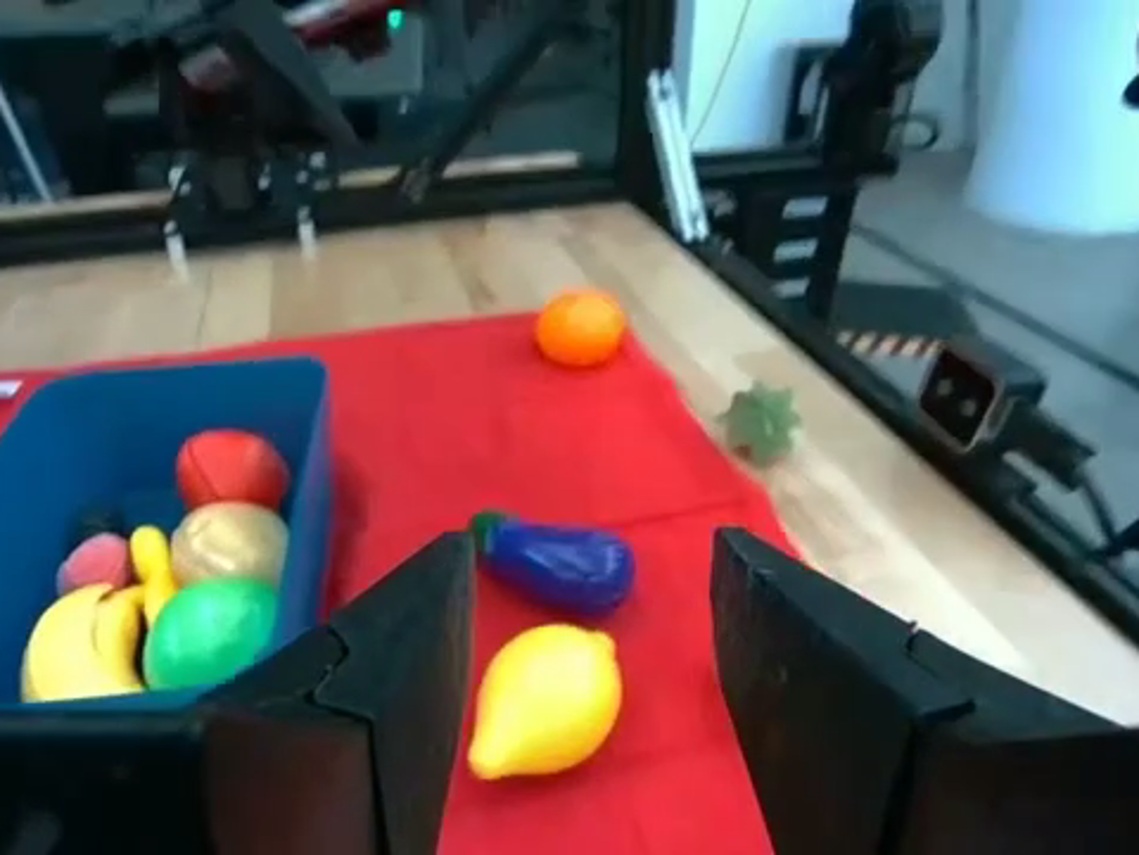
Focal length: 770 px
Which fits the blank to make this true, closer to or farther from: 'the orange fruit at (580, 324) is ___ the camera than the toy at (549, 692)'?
farther from
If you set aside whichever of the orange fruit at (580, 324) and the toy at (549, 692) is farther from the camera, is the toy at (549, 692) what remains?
yes
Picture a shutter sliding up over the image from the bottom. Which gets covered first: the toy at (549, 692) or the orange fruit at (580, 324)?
the toy
